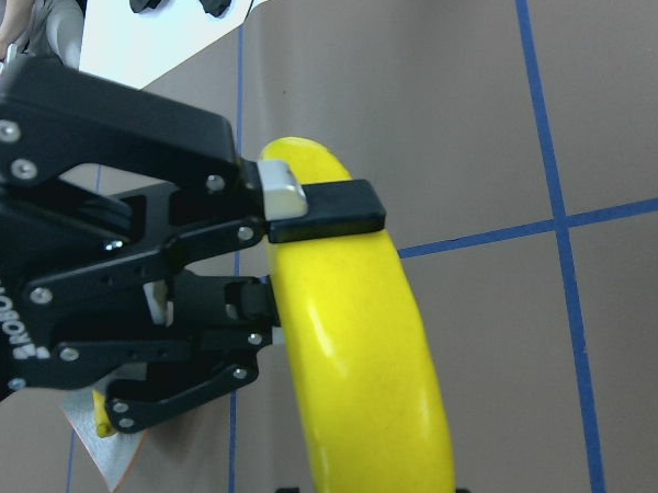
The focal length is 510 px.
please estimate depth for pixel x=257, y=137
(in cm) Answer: 68.5
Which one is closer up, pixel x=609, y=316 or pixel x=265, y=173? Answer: pixel x=265, y=173
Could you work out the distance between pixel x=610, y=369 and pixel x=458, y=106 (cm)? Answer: 27.2
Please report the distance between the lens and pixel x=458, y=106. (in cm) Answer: 49.8
